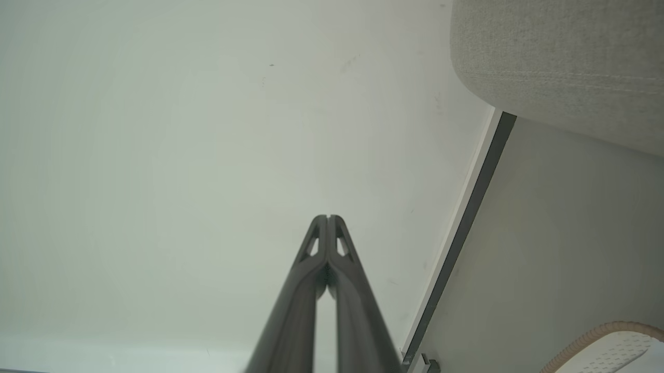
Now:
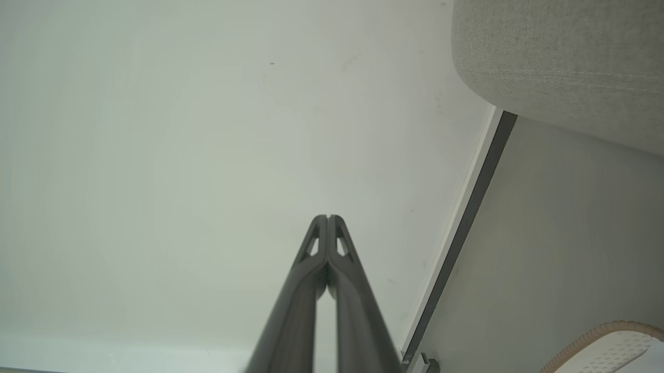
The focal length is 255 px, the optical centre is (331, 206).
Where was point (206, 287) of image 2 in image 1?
[206, 288]
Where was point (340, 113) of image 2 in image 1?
[339, 114]
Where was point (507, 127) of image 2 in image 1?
[506, 128]
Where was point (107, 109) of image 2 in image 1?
[107, 110]
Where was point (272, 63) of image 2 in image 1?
[271, 65]
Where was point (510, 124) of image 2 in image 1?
[510, 125]
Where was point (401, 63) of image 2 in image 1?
[400, 64]
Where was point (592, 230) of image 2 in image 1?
[591, 231]
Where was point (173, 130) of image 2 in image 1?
[173, 132]
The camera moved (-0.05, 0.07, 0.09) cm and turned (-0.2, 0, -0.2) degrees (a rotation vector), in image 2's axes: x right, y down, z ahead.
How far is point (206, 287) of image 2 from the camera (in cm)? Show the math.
Match in image 1: (206, 288)
Lens distortion: small
With the camera's turn undone = (206, 288) rotated by (0.2, 0, 0.2) degrees = (206, 287)
Parallax in x = 206 − 206 = 0 px, too small to triangulate
Estimated depth ≈ 84.1 cm
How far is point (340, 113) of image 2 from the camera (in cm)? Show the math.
Match in image 1: (339, 114)
Lens distortion: small
With the camera's turn undone = (339, 114) rotated by (0.2, 0, 0.2) degrees = (339, 113)
Parallax in x = 339 − 340 = -1 px, too small to triangulate
Estimated depth ≈ 59.3 cm
